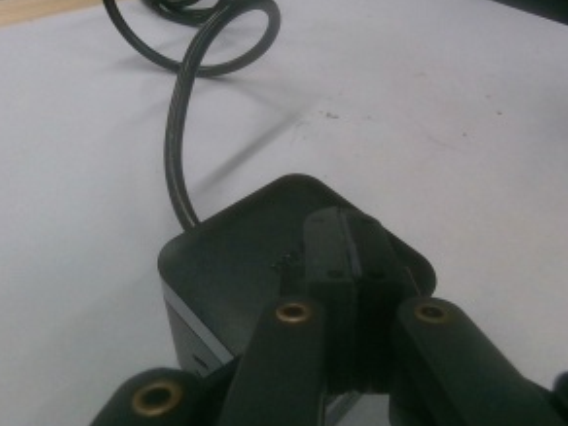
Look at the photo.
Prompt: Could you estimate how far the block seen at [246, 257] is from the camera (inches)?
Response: 4.4

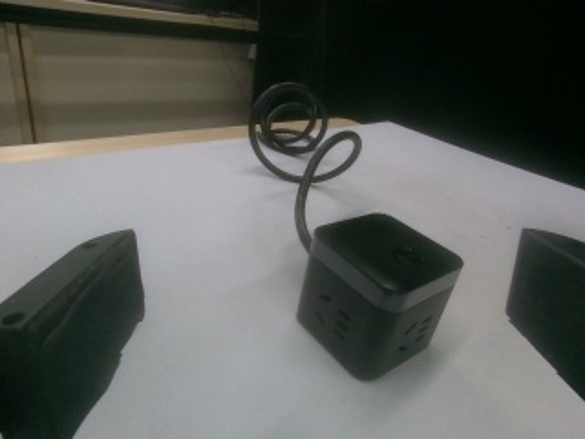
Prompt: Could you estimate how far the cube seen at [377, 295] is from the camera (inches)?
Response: 6.8

